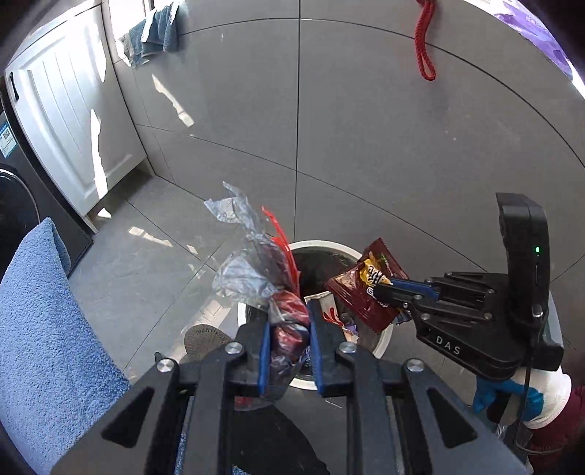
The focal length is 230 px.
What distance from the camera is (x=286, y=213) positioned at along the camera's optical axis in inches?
23.41

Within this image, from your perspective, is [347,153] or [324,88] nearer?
[324,88]

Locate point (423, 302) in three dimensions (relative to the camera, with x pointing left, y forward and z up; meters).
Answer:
(-0.098, 0.139, -0.041)

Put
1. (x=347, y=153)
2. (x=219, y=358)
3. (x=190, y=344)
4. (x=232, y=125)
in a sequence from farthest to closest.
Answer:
1. (x=190, y=344)
2. (x=232, y=125)
3. (x=347, y=153)
4. (x=219, y=358)

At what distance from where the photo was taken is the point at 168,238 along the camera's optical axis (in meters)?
0.733

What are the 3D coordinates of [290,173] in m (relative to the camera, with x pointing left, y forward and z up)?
(-0.003, 0.465, 0.158)

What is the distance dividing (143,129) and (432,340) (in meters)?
1.005

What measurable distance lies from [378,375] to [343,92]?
336 mm

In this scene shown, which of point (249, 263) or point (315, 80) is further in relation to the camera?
point (315, 80)

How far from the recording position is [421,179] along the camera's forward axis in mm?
299

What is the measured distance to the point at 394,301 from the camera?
170mm

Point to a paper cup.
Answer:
[325, 307]

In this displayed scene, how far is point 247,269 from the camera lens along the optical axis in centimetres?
12.0

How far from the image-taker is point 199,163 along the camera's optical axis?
0.637 meters

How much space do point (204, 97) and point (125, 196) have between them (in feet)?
2.478

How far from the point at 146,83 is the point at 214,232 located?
0.567 m

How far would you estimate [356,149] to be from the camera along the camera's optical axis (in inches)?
13.11

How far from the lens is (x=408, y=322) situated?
0.582m
